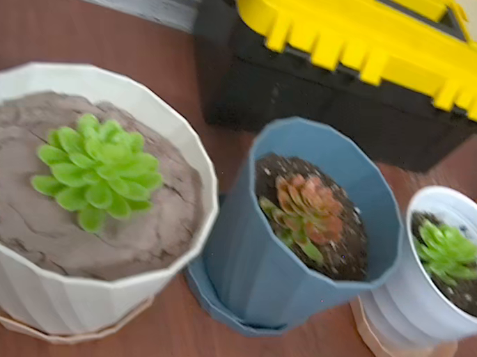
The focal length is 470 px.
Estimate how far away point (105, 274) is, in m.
0.26
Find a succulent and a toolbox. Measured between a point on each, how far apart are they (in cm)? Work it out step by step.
Succulent: pixel (104, 179), depth ≈ 26.2 cm
Toolbox: pixel (345, 33), depth ≈ 42.6 cm
Offset across the image ≈ 20.7 cm
Depth offset = 42.6 - 26.2 = 16.4 cm
Distance = √(offset across the image² + depth offset²) = √(20.7² + 16.4²) = 26.4 cm
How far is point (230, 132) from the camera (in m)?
0.51
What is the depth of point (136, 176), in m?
0.27
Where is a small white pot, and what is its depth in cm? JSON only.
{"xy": [62, 303], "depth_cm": 25.1}
